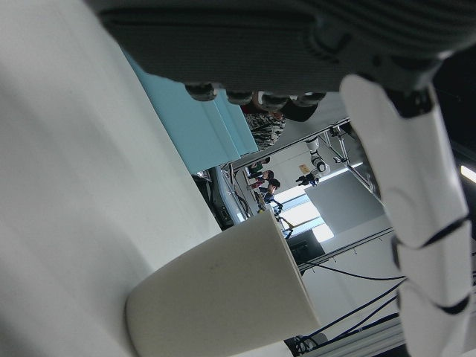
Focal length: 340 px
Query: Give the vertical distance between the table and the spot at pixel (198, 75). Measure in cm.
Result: Approximately 10.8 cm
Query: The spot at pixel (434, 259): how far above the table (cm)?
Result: Approximately 14.2 cm
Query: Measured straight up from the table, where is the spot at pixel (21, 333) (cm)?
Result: Approximately 0.0 cm
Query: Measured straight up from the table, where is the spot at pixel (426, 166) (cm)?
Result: Approximately 14.6 cm
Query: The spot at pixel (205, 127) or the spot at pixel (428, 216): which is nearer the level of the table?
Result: The spot at pixel (205, 127)
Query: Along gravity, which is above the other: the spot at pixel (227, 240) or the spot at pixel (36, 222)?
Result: The spot at pixel (227, 240)
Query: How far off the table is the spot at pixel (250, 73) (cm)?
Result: Approximately 12.0 cm
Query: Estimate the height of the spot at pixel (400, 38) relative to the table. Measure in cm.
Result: Approximately 14.5 cm
